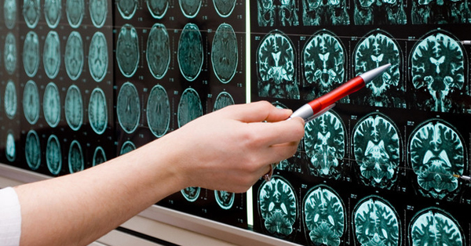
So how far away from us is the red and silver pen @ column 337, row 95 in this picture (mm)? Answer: That's 787 millimetres.
